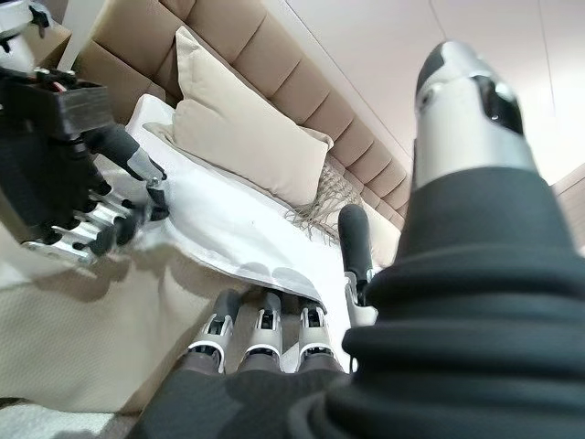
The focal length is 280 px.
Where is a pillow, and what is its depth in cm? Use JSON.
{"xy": [224, 123], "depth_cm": 81.9}
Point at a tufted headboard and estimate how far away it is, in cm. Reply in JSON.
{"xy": [129, 57], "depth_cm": 83.2}
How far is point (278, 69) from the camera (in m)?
1.02
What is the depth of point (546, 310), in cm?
4.5
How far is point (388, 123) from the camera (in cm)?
151.0
